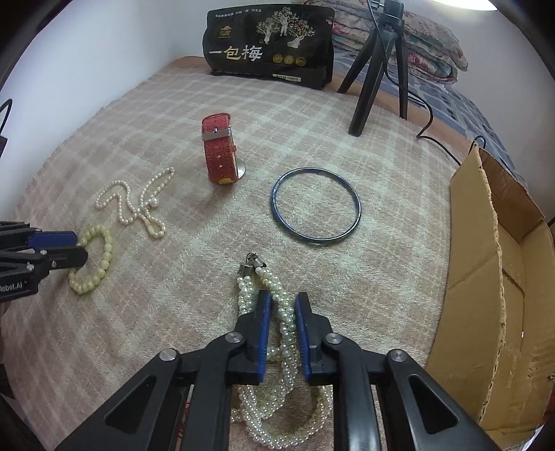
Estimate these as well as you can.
the surface at (224, 168) depth value: 134 mm
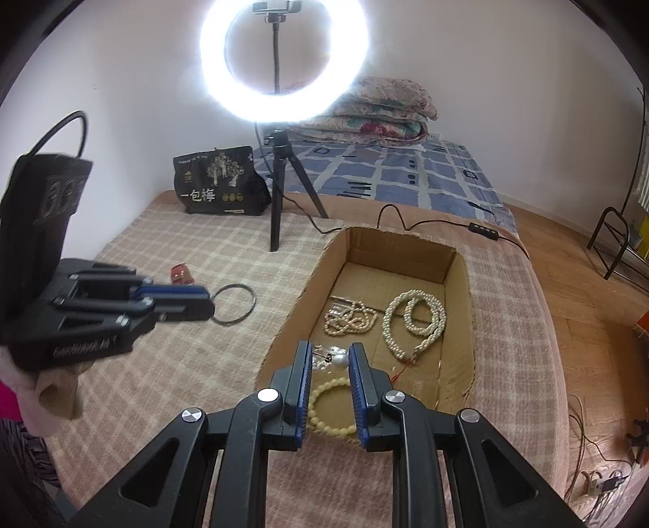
the surface at (527, 231) depth value: 1065 mm
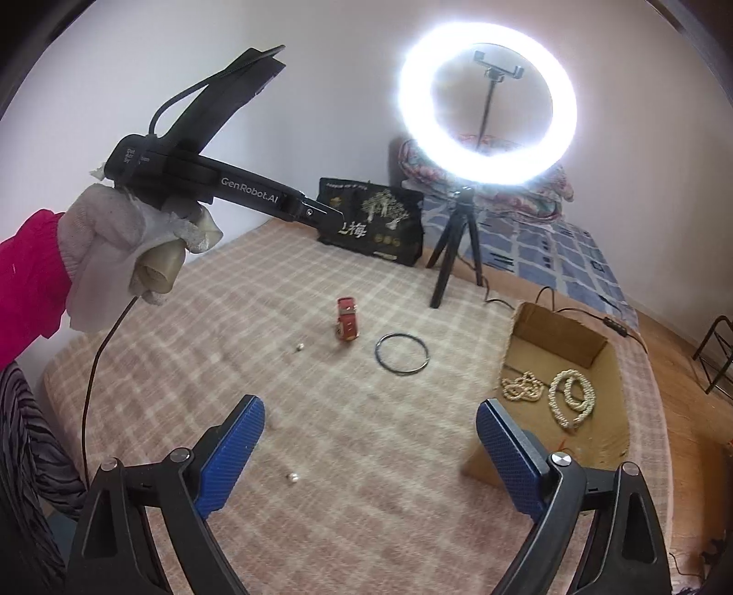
the surface at (272, 536) depth value: 175 mm
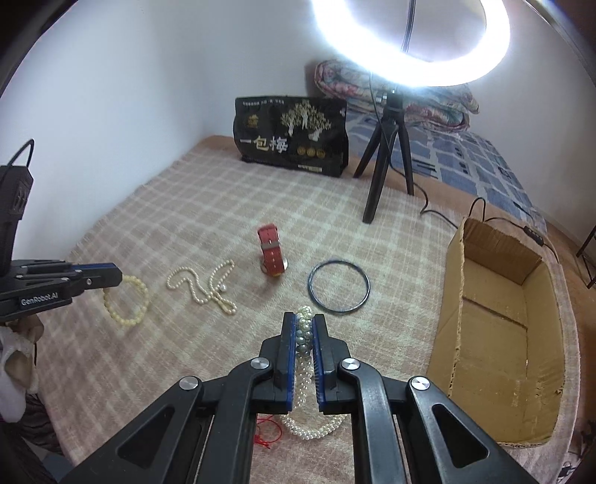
the surface at (237, 317) depth value: 228 mm
